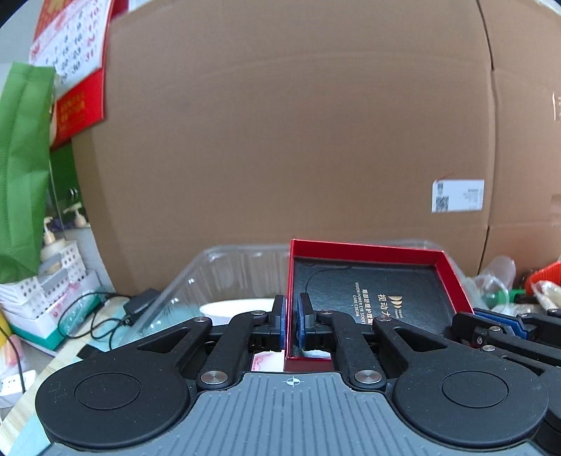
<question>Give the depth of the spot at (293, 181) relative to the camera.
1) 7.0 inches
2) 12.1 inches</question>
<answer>2) 12.1 inches</answer>
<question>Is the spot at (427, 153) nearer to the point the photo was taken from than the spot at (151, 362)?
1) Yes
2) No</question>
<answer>2) No</answer>
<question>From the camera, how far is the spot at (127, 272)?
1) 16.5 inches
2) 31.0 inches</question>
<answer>1) 16.5 inches</answer>
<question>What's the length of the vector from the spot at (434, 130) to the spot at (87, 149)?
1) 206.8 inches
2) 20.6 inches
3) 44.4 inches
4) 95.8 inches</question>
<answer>2) 20.6 inches</answer>
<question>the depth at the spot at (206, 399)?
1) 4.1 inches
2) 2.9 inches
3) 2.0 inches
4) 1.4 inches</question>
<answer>3) 2.0 inches</answer>
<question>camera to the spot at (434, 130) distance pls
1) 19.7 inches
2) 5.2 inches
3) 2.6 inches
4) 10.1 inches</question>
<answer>4) 10.1 inches</answer>
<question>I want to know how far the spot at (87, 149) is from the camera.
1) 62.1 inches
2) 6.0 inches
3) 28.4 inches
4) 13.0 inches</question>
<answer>4) 13.0 inches</answer>
